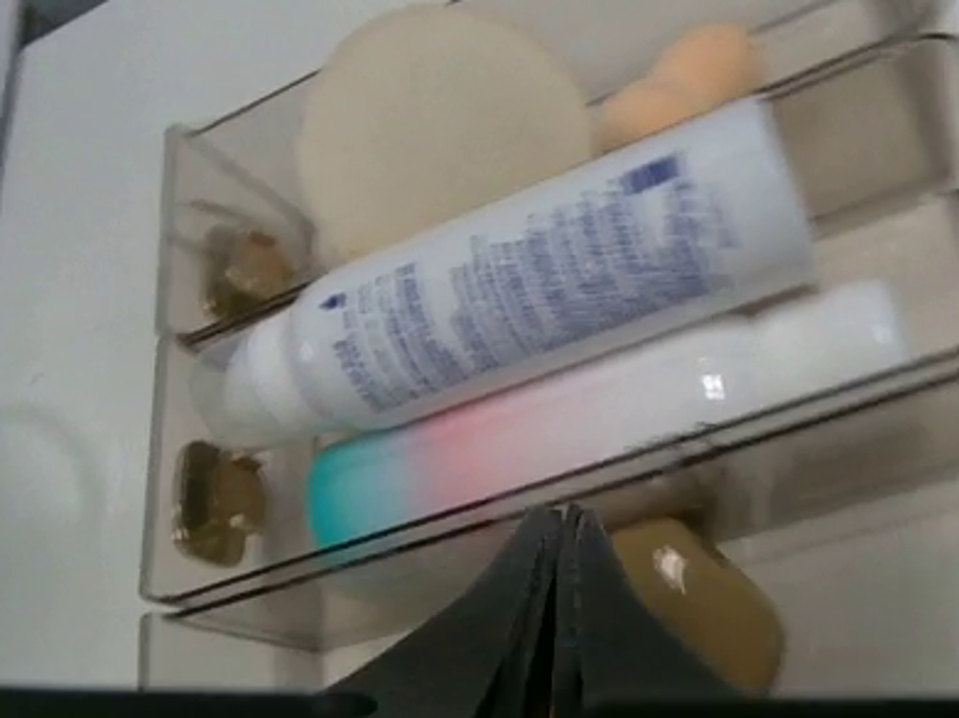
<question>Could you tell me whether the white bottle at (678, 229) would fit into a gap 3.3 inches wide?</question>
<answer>yes</answer>
